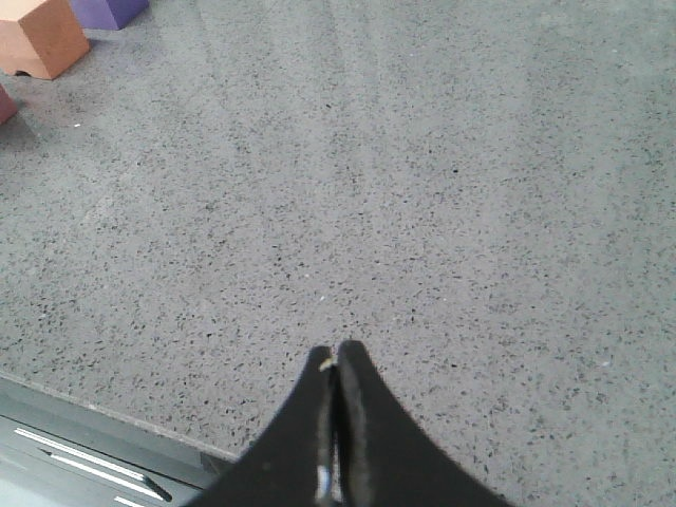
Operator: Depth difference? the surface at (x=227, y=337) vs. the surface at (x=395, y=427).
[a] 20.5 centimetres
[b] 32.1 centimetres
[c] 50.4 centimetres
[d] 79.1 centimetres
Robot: [a]
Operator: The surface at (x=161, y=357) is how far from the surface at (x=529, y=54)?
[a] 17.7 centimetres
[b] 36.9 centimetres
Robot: [b]
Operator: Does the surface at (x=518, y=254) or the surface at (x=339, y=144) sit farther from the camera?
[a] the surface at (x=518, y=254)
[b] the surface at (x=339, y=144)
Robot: [b]
